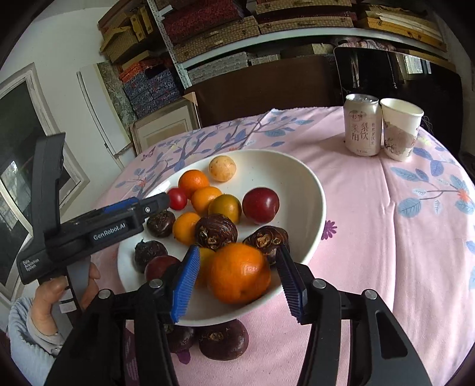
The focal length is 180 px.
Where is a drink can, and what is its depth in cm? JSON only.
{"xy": [363, 115], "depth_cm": 19.0}
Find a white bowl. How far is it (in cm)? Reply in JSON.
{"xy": [302, 212], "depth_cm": 17.9}
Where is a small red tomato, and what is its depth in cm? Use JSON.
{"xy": [178, 200], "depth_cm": 22.8}
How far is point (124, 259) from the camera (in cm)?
18.4
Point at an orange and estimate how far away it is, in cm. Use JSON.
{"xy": [240, 271], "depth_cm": 11.4}
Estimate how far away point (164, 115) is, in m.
1.088
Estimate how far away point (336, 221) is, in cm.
17.5
